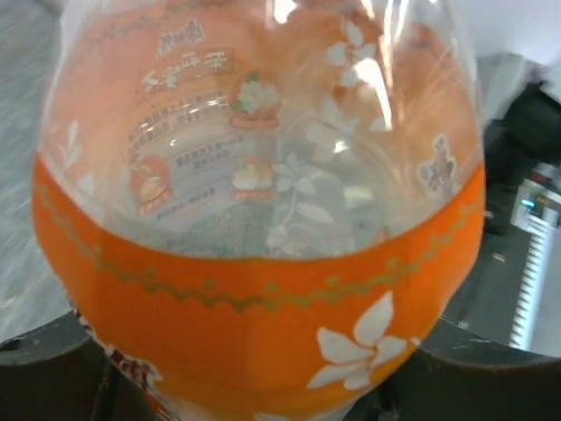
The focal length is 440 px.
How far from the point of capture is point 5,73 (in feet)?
1.685

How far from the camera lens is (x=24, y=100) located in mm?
497

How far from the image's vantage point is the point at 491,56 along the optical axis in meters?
0.782

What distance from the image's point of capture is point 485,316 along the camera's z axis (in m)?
0.462

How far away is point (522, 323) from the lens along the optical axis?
46.7 centimetres

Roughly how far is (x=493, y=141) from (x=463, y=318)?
0.217 meters

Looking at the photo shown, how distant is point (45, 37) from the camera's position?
1.847ft

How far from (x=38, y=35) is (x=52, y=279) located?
0.362m

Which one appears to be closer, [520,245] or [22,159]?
[22,159]

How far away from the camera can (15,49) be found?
539 millimetres

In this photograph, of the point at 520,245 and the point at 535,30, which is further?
the point at 535,30

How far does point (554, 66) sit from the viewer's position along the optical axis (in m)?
0.446

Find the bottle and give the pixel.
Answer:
(261, 272)

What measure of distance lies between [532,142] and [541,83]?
0.205ft

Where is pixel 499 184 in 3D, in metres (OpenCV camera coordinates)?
(0.270, -0.033, 0.553)

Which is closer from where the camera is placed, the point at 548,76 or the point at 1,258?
the point at 1,258

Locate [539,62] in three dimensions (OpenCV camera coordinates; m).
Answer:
(0.438, -0.252, 0.760)

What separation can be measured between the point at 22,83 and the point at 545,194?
2.199ft
